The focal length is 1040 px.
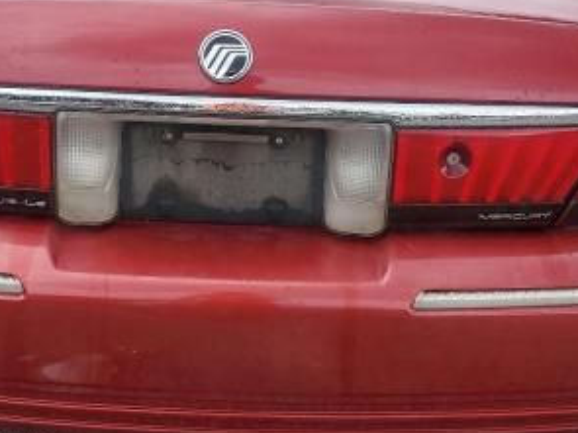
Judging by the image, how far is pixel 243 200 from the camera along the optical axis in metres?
1.82

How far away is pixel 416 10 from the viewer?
180 cm

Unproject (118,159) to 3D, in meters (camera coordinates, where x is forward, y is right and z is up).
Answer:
(1.76, -0.29, 0.10)

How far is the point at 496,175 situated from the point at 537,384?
1.20ft

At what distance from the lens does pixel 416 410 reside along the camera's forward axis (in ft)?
6.04

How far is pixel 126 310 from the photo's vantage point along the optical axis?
5.65 feet

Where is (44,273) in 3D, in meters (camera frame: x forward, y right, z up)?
(1.72, -0.41, -0.09)

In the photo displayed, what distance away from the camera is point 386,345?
5.80 ft

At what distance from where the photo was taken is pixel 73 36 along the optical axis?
1.70m

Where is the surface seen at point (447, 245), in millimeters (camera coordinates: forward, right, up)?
(1821, 270, -49)

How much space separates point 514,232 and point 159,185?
2.04ft

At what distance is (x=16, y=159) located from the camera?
1.74m

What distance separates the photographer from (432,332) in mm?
1768

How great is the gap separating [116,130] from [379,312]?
0.53m

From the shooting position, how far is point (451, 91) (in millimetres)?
1735

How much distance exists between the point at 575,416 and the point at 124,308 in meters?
0.82

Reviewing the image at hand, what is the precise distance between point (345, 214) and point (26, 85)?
1.91 ft

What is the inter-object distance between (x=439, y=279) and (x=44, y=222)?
2.23 feet
